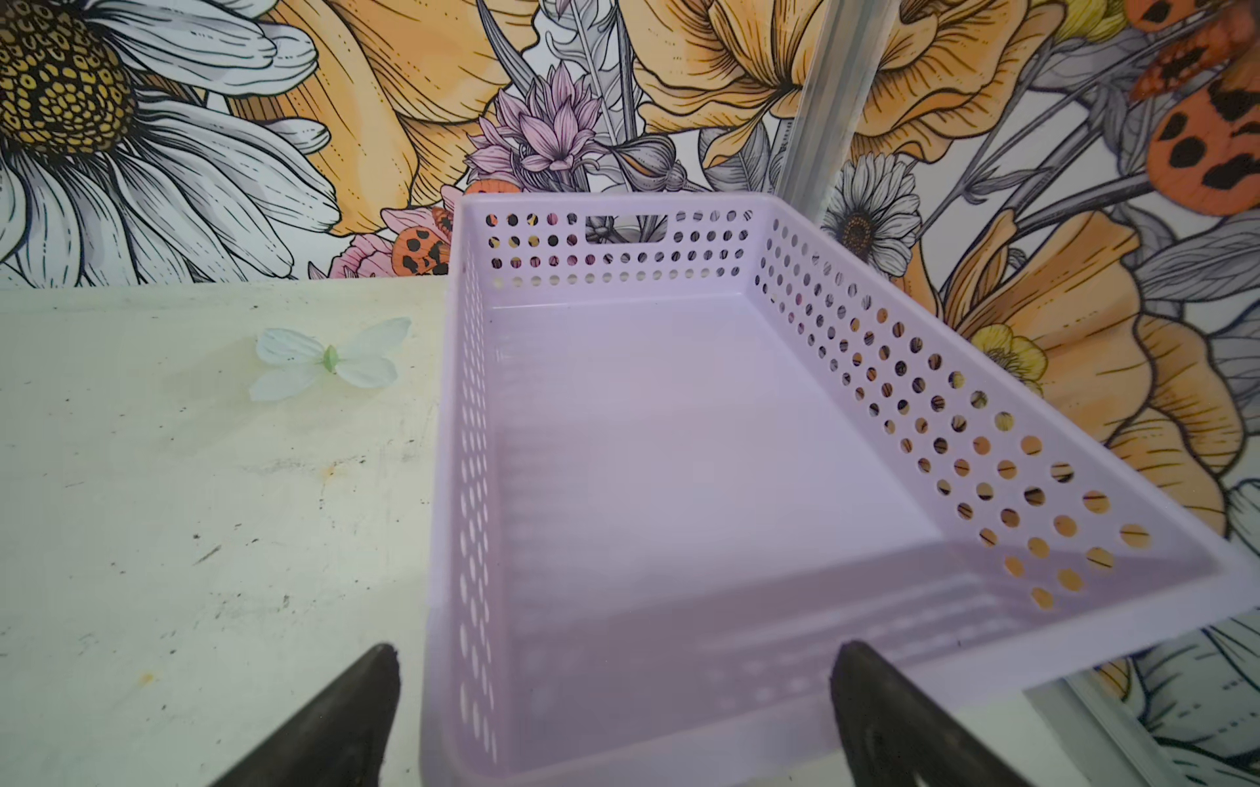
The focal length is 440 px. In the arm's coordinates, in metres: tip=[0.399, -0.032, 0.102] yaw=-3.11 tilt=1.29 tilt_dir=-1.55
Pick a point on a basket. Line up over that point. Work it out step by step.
Basket: pixel (745, 471)
Going straight down, the gripper lands at: (598, 774)
Gap right in the picture: about 0.084 m
Gap up in the picture: about 0.136 m
Picture right, in the arm's axes = (cos(yaw), sin(yaw)) = (cos(-3.11), sin(-3.11)) = (-1.000, -0.032)
Picture up, in the arm's axes = (-sin(yaw), cos(yaw)) = (0.032, -1.000)
Move = gap right * picture right + gap up * picture up = 0.084 * (-1.000, -0.032) + 0.136 * (0.032, -1.000) = (-0.080, -0.139) m
Goal = tip + move = (0.399, -0.032) + (-0.080, -0.139) = (0.319, -0.171) m
Distance to move = sqrt((-0.080)^2 + (-0.139)^2) = 0.160 m
Lined up before the move (within 0.02 m)? 0.160 >= 0.02, so no
